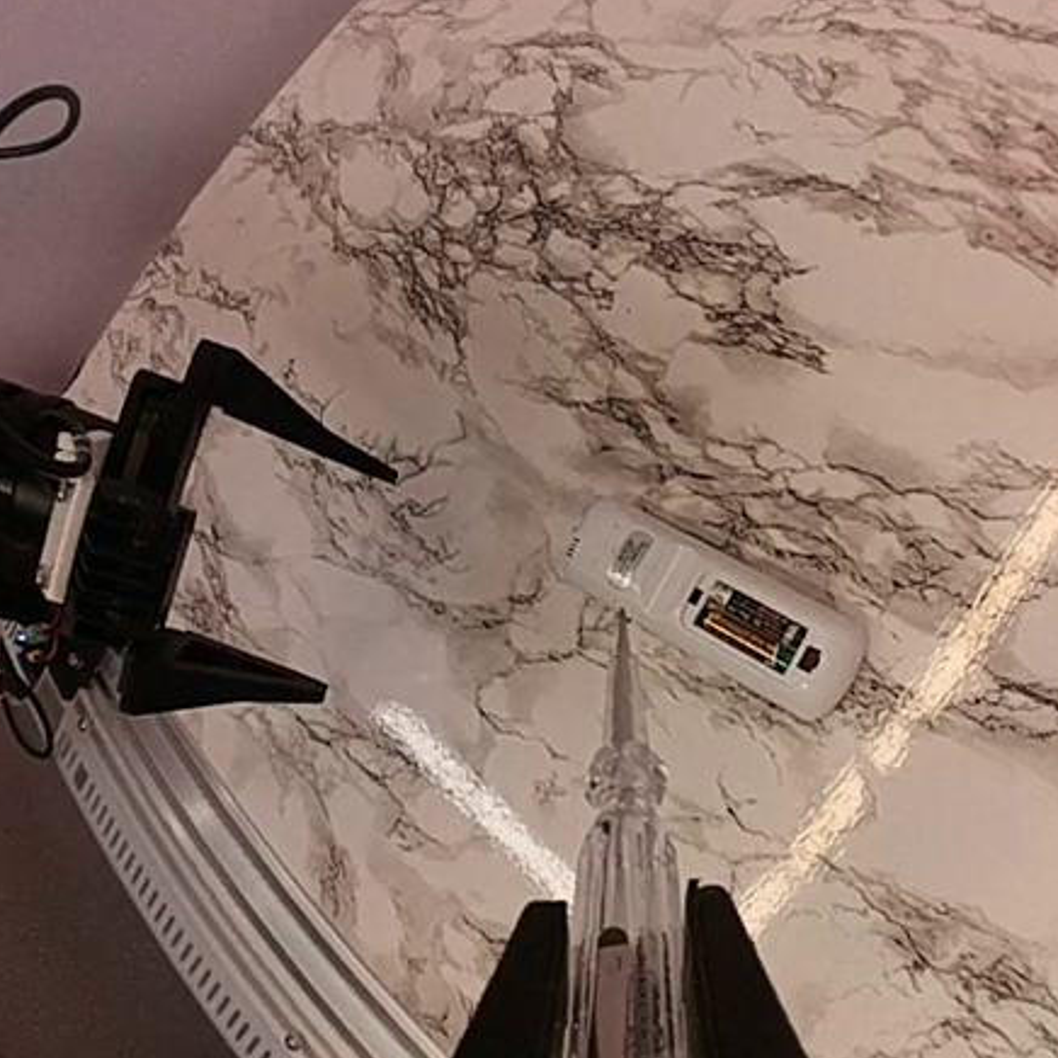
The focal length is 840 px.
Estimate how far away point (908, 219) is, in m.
0.385
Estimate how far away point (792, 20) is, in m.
0.448
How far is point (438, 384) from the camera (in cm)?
46.5
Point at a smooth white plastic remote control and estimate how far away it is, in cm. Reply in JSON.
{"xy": [736, 617], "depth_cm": 34.6}
